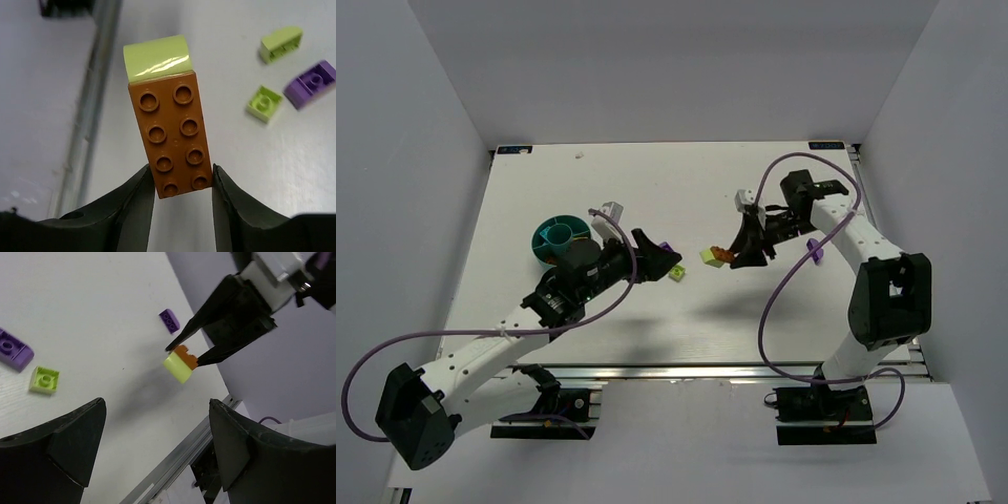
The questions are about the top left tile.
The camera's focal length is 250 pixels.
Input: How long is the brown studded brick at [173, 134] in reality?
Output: Measured end to end, the brown studded brick at [173, 134] is approximately 6.0 cm.
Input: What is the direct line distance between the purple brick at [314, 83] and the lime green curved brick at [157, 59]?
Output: In the real scene, the purple brick at [314, 83] and the lime green curved brick at [157, 59] are separated by 23.4 cm, point to point.
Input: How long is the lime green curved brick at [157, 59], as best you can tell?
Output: The estimated length of the lime green curved brick at [157, 59] is 3.1 cm.
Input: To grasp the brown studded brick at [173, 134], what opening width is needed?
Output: The brown studded brick at [173, 134] has a width of 3.1 cm.
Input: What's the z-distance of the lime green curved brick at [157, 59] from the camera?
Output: From the lens, the lime green curved brick at [157, 59] is about 12.1 cm away.
